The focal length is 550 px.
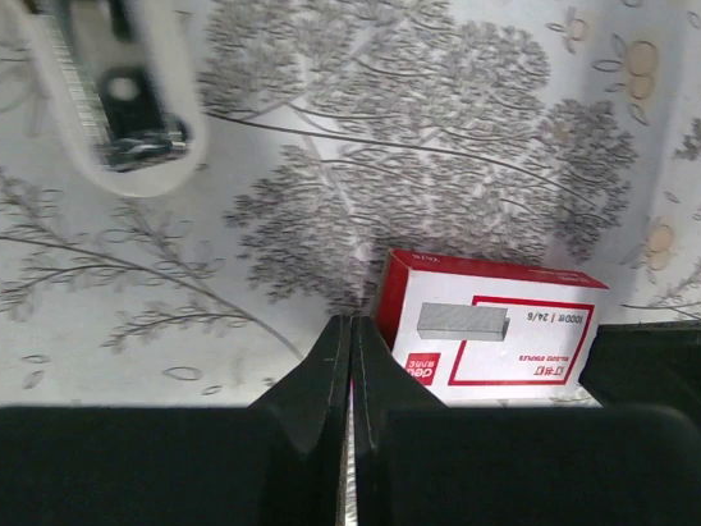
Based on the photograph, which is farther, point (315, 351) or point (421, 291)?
point (421, 291)

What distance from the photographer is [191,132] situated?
4.45 inches

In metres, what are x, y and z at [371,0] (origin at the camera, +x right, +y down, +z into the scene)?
(0.005, -0.061, 0.125)

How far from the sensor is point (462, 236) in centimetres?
15.5

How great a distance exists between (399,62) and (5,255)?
100 mm

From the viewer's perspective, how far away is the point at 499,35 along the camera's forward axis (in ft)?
0.452

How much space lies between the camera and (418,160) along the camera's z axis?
14.3 centimetres

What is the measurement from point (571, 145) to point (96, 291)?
0.132 metres

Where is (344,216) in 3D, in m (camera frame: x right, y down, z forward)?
(-0.001, -0.012, 0.142)

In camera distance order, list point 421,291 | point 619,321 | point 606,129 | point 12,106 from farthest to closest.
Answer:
point 619,321 > point 606,129 > point 421,291 > point 12,106

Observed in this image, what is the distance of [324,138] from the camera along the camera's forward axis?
133mm

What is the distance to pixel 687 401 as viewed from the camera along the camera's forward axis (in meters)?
0.142

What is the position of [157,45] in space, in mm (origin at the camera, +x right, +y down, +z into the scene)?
(-36, -41, 104)

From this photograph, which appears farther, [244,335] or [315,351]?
[244,335]

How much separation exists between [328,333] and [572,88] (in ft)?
0.313

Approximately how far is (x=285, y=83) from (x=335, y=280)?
52 mm

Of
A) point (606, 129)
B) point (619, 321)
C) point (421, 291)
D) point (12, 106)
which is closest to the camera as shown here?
point (12, 106)

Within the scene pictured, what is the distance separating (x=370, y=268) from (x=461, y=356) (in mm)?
34

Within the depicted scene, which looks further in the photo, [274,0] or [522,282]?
[522,282]

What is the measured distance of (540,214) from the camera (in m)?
0.161

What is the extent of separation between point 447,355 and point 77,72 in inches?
4.22

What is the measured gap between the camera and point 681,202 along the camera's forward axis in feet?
0.581

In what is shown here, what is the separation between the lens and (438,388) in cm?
15.0
